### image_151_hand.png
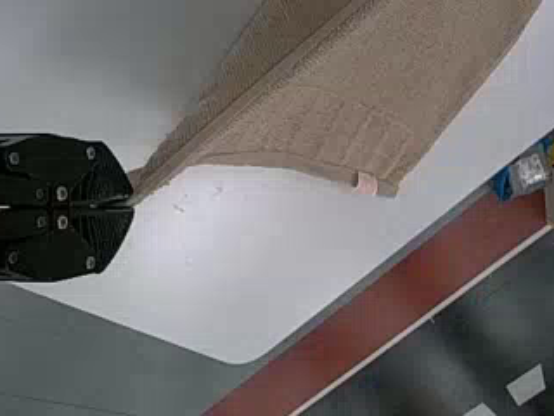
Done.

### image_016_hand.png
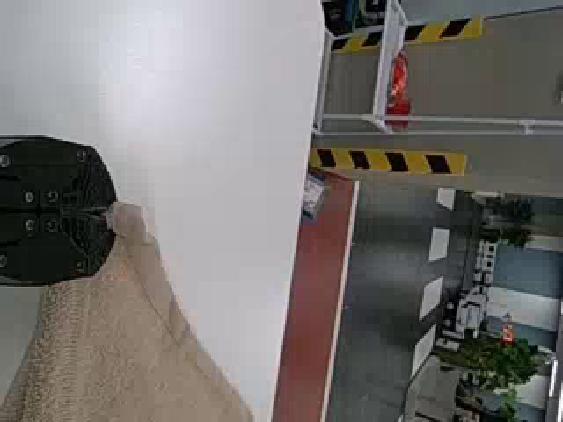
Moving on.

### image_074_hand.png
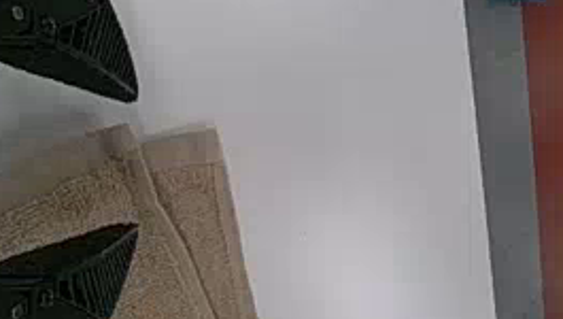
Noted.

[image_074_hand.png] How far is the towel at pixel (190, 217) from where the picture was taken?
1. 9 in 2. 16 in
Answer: 1. 9 in
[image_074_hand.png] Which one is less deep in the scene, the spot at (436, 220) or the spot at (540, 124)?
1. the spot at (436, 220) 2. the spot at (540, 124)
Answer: 1. the spot at (436, 220)
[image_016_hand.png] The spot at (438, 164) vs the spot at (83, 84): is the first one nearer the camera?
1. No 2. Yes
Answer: 1. No
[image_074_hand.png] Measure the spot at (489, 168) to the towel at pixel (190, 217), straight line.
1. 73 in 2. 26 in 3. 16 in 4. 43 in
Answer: 1. 73 in
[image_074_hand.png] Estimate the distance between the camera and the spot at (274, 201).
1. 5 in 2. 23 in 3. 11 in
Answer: 3. 11 in
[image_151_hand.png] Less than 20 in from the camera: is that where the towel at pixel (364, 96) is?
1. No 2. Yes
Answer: 2. Yes
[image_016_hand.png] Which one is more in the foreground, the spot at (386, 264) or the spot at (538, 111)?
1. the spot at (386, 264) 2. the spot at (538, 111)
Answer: 2. the spot at (538, 111)
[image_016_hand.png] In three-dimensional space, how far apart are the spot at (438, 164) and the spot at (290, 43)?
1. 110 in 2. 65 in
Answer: 2. 65 in
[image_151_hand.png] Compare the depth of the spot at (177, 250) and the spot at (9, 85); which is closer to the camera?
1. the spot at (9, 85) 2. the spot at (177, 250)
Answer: 1. the spot at (9, 85)
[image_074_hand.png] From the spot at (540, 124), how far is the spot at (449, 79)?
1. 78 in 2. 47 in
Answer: 1. 78 in
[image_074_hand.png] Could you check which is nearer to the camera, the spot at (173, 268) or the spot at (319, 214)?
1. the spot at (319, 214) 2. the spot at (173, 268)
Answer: 2. the spot at (173, 268)
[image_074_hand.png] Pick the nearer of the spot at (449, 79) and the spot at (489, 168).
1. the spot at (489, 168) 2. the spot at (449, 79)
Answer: 2. the spot at (449, 79)
